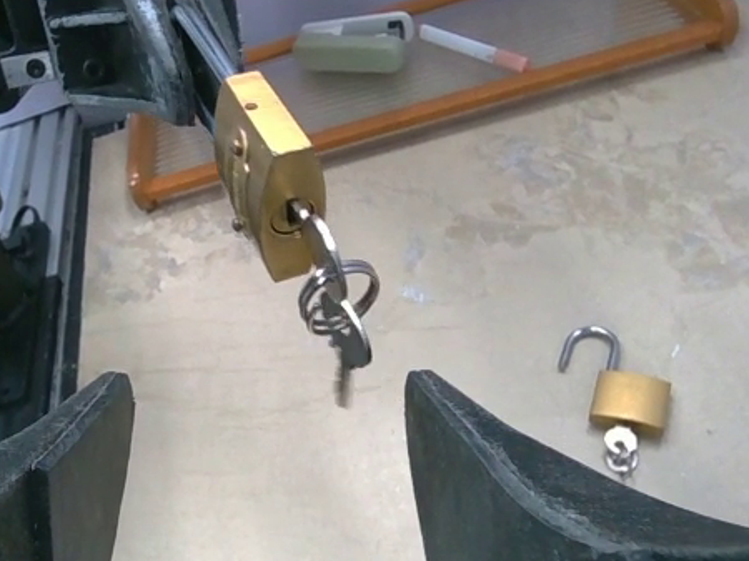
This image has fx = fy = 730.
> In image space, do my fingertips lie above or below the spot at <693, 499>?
Above
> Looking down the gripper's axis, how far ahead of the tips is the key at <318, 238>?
0.8 cm
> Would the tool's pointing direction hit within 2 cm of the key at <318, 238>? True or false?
False
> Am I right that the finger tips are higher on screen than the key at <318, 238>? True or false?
False
